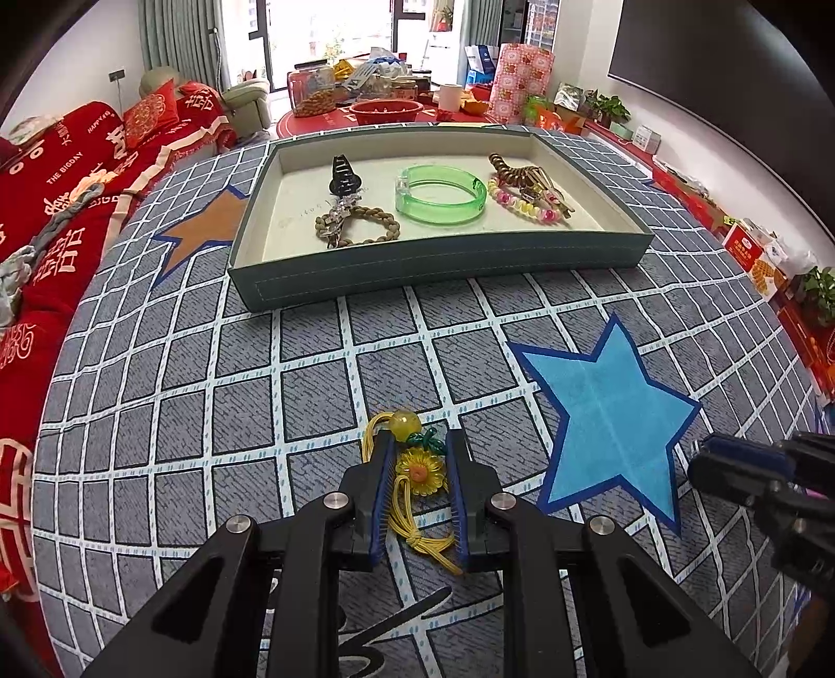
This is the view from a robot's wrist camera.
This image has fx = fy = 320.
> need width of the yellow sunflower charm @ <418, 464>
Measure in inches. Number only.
0.6
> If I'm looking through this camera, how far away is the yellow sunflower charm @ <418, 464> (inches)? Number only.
4.7
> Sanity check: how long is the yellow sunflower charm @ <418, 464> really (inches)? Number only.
0.8
